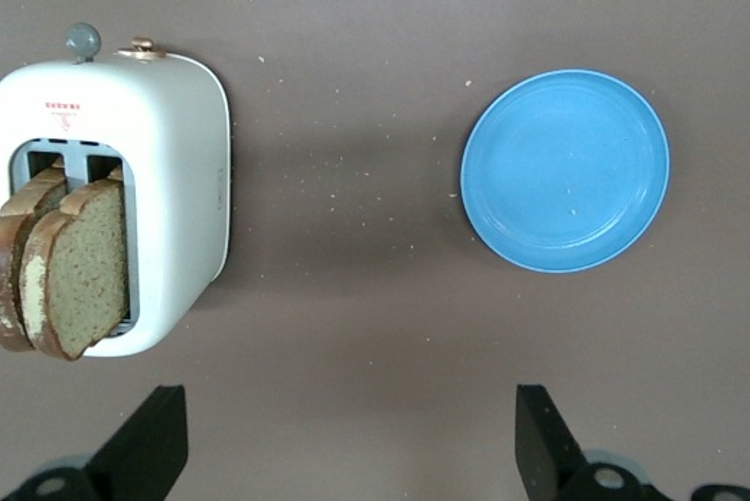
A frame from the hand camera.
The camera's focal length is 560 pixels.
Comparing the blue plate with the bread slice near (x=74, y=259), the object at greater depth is the blue plate.
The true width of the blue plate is 7.8 inches.
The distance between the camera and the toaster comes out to 15.2 inches.
